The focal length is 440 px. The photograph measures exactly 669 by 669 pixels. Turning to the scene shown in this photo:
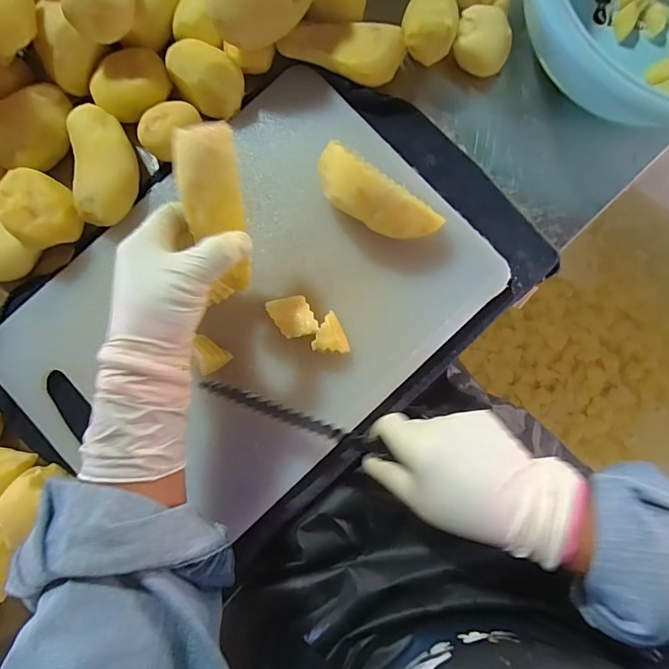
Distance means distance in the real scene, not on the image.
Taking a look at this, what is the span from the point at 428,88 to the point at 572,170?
0.151m

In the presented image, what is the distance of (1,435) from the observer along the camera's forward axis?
389 millimetres

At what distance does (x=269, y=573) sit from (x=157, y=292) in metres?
0.268

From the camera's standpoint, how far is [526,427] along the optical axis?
0.430 metres

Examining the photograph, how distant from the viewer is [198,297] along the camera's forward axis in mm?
271

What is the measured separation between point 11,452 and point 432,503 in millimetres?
355

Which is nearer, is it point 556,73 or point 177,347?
point 177,347

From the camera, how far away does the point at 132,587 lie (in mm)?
239

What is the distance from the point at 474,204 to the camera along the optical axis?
39.7cm

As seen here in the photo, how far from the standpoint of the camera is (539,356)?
2.972 ft

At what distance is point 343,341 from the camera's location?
0.368m

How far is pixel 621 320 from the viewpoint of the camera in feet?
2.960

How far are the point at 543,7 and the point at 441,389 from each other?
35.1cm

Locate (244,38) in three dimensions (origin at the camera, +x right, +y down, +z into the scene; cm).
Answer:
(-7.1, -23.4, 34.9)

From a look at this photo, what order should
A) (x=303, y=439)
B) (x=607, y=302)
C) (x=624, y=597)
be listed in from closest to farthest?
(x=624, y=597), (x=303, y=439), (x=607, y=302)

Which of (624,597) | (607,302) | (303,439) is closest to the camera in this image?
(624,597)

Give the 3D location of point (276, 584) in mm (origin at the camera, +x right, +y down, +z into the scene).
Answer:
(-50, 215, 380)

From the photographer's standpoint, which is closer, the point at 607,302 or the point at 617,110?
the point at 617,110

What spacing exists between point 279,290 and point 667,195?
0.892m

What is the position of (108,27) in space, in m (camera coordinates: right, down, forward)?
(-0.181, -0.246, 0.353)

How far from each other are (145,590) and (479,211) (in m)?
0.375

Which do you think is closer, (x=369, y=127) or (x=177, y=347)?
(x=177, y=347)

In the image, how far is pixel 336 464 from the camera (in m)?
0.384
